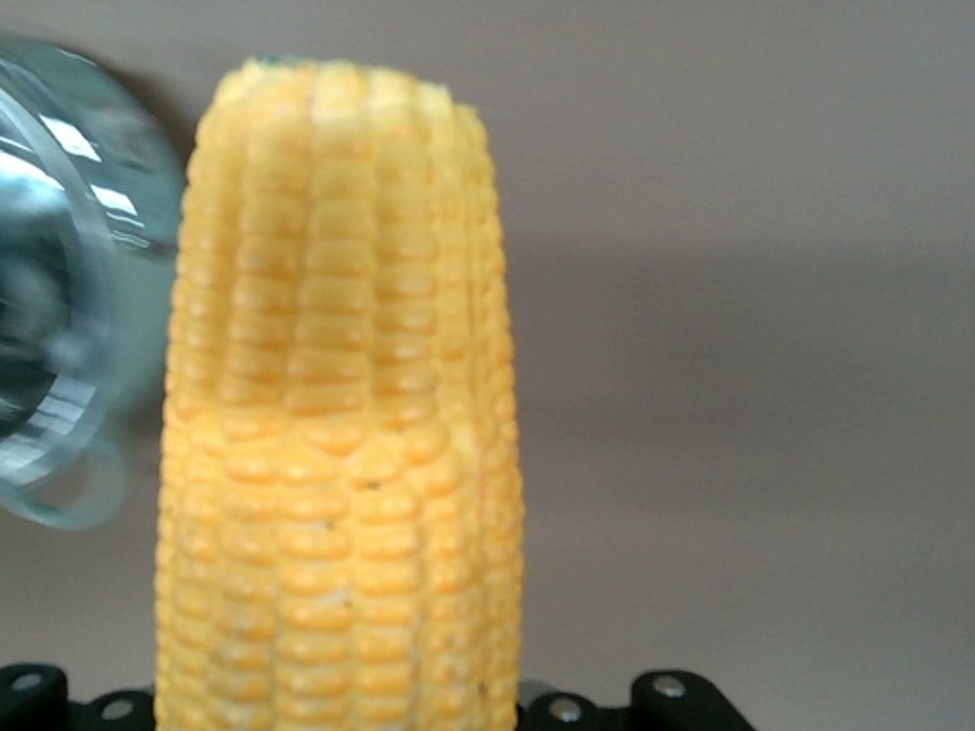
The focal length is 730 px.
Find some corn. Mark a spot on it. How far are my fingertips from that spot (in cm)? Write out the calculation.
Where the fingertips would meet: at (370, 643), depth ≈ 16.4 cm
Corn: at (341, 520), depth ≈ 8.8 cm
Forward = object depth − fingertip depth = 8.8 − 16.4 = -7.6 cm
Right of the fingertips ≈ 0.1 cm
Down from the fingertips ≈ -4.2 cm
Total distance = √(forward² + right² + down²) = √((-7.6)² + 0.1² + (-4.2)²) = 8.7 cm
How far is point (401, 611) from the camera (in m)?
0.090
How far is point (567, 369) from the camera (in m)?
0.473
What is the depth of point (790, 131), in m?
0.417
